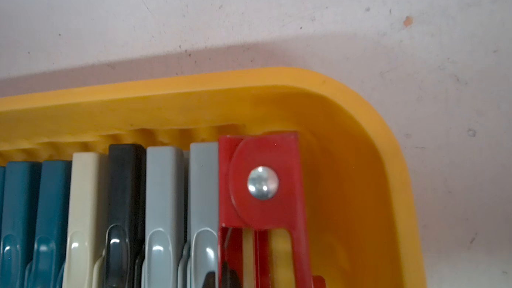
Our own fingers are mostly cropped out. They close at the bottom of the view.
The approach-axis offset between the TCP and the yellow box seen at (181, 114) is 7.8 cm.
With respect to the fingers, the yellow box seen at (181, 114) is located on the left.
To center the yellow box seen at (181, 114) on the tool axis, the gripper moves 3.3 cm left and 3.6 cm up.
